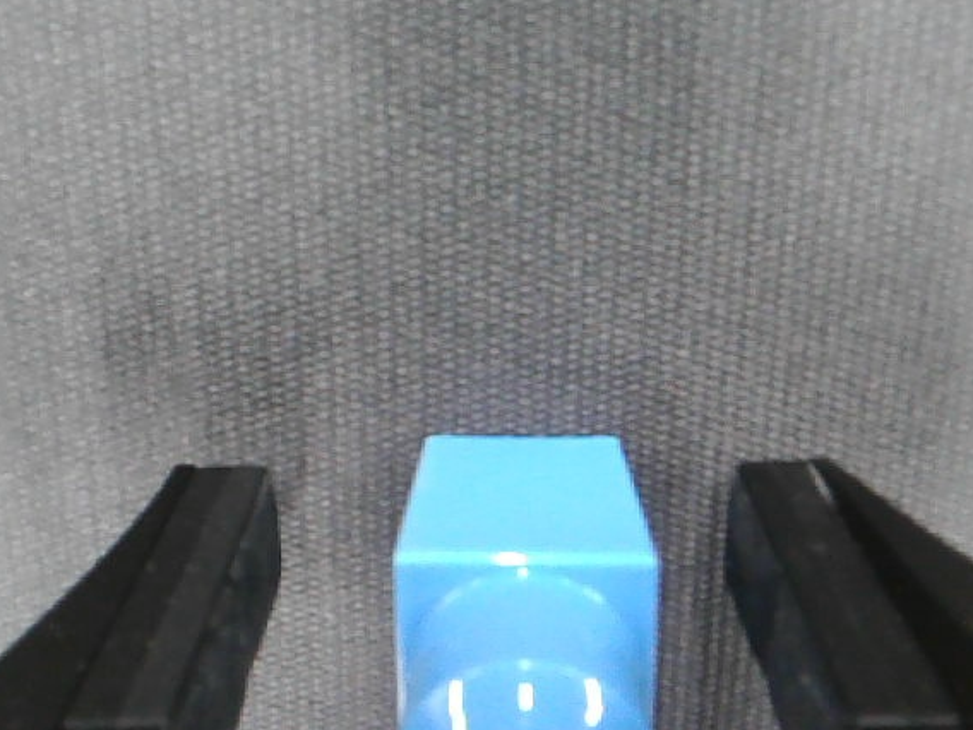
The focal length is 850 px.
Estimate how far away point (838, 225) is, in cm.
12.2
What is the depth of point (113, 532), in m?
0.13
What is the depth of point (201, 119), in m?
0.12
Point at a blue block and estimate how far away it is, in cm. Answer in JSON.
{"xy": [528, 566], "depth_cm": 9.6}
